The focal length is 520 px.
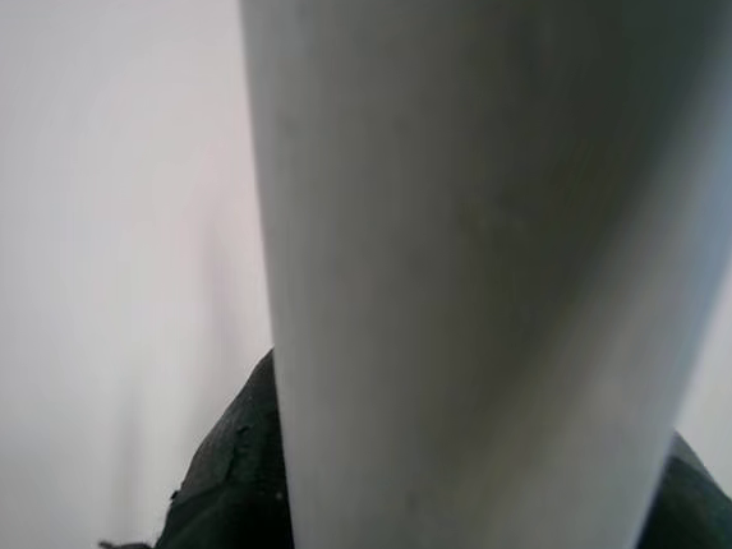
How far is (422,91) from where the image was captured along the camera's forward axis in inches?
2.81

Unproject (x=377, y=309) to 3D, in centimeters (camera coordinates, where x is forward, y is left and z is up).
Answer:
(6.8, -0.2, -0.5)

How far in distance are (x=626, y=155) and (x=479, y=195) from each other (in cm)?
2.0

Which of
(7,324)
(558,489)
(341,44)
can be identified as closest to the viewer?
(558,489)

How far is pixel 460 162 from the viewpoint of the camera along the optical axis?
6.7cm

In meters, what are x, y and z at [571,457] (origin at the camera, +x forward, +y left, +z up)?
(0.059, -0.024, -0.021)

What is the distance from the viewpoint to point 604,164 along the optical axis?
0.065 m

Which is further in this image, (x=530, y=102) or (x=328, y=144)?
(x=328, y=144)

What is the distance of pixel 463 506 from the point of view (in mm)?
57

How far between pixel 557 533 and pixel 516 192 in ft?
0.138

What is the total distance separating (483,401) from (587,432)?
0.045 feet

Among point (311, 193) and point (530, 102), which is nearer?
point (530, 102)

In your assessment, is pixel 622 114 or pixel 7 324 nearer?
pixel 622 114

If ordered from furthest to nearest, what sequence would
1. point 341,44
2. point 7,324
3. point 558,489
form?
point 7,324 → point 341,44 → point 558,489

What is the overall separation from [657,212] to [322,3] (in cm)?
7.2

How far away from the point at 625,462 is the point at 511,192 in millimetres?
36

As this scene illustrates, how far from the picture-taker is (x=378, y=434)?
0.196ft

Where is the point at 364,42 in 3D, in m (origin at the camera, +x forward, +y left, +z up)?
(0.086, 0.000, 0.038)

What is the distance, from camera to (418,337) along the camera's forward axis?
2.47 inches

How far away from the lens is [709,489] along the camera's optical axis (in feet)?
0.217

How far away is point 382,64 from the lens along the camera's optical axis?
0.081 meters

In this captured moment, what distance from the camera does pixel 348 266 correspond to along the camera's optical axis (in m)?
0.079
